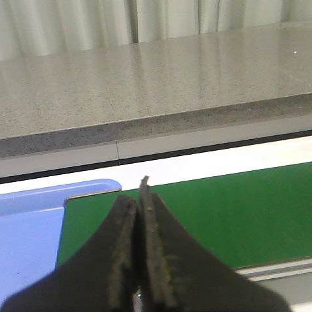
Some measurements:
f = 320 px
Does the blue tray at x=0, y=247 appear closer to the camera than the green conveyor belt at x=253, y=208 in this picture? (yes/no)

No.

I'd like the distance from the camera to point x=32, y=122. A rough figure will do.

23 in.

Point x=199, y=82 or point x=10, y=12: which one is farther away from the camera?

Point x=10, y=12.

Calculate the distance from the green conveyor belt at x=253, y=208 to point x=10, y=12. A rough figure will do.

40 in.

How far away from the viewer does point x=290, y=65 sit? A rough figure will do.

29 in.

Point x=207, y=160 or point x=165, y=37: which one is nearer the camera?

Point x=207, y=160.

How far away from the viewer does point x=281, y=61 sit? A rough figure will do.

30 in.

